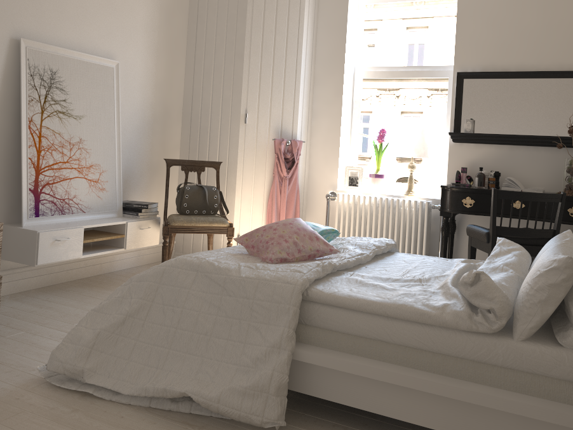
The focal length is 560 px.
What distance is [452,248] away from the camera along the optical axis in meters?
4.53

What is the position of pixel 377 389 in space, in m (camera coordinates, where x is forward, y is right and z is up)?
(2.04, 0.32, -0.60)

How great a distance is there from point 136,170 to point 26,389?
95.9 inches

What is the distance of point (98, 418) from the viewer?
83.2 inches

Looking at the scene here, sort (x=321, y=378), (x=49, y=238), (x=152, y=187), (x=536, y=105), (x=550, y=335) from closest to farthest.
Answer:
(x=550, y=335) < (x=321, y=378) < (x=49, y=238) < (x=536, y=105) < (x=152, y=187)

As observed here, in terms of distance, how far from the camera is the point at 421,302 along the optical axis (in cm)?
206

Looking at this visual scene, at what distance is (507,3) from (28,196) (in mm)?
3745

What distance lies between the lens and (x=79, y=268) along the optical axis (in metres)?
4.08

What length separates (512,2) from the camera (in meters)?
4.22

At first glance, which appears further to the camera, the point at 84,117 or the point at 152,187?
the point at 152,187

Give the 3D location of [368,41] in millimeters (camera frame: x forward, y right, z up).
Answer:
(5056, 764, 1604)

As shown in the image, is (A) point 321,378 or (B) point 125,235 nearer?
(A) point 321,378

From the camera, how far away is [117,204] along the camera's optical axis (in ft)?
13.6

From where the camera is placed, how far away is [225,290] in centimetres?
230

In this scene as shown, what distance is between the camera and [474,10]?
4352 millimetres

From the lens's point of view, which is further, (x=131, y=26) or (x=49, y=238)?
(x=131, y=26)

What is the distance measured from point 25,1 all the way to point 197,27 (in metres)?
1.68

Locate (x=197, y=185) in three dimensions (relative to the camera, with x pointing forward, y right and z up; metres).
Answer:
(4.25, -0.67, 0.22)

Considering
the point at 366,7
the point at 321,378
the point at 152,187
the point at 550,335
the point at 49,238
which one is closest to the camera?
the point at 550,335

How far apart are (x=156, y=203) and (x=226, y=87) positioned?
46.1 inches

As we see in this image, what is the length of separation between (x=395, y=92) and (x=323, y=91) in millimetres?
650

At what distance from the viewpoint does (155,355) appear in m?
2.31

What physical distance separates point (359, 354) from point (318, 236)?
684mm
